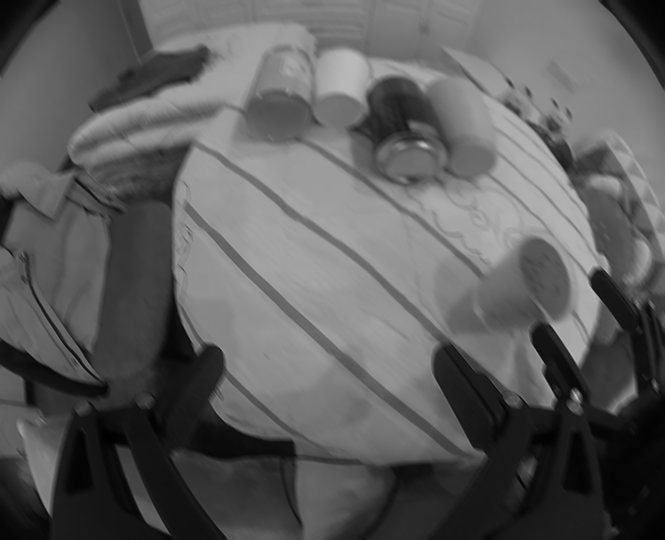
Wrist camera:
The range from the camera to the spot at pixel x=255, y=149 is 0.234 metres.
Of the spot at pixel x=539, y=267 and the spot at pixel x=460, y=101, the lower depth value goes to the spot at pixel x=539, y=267.
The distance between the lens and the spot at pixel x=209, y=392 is 0.089 metres.
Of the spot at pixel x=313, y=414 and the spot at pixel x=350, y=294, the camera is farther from the spot at pixel x=350, y=294.
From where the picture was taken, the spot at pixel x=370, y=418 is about 0.149 metres away.
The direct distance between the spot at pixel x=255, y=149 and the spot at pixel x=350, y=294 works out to 0.176 metres.
